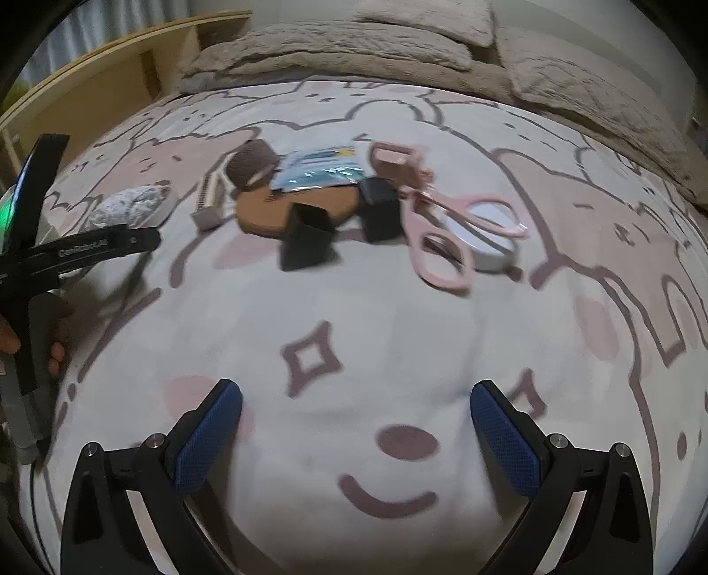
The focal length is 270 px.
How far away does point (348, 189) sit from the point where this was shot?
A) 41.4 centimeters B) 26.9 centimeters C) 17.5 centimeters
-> C
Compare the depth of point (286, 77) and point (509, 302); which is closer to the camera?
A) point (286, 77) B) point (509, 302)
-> B
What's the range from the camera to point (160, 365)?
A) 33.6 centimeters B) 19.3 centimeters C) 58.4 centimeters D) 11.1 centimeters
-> D
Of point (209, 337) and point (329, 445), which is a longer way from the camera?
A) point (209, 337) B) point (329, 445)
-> A
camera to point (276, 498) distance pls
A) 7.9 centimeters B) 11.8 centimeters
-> A
